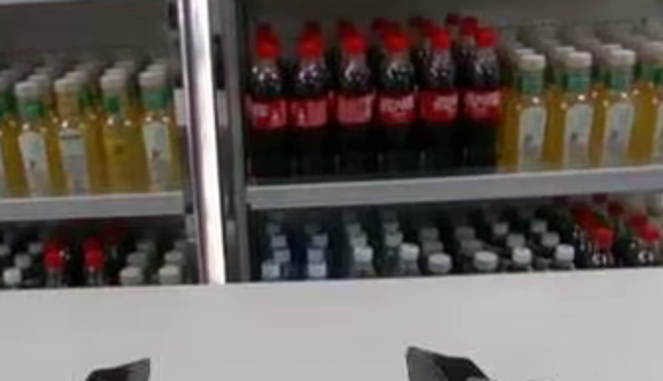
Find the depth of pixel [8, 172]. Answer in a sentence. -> Seen from the camera, pixel [8, 172] lies at a depth of 1.082 m.
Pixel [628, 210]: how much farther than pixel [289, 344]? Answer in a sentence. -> Taking pixel [289, 344] as the reference, pixel [628, 210] is farther away by 0.802 m.
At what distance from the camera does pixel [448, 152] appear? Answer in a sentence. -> From the look of it, pixel [448, 152] is 1.133 m from the camera.
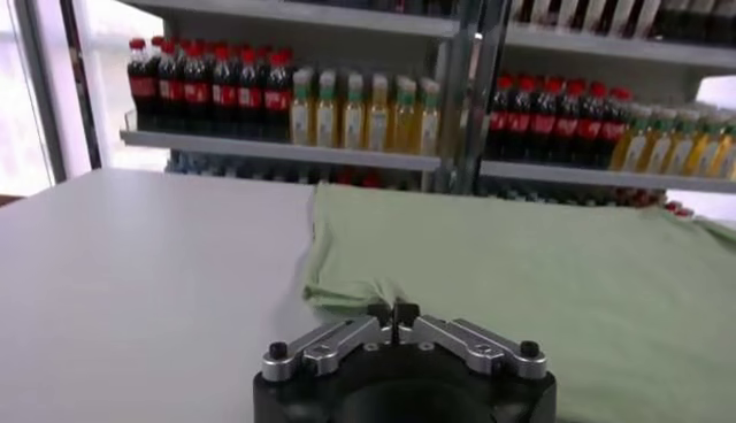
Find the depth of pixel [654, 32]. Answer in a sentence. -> Seen from the camera, pixel [654, 32] lies at a depth of 1.040 m.
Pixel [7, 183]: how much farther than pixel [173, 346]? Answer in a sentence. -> Taking pixel [173, 346] as the reference, pixel [7, 183] is farther away by 1.512 m.
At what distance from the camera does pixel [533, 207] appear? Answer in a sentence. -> From the look of it, pixel [533, 207] is 0.566 m from the camera.
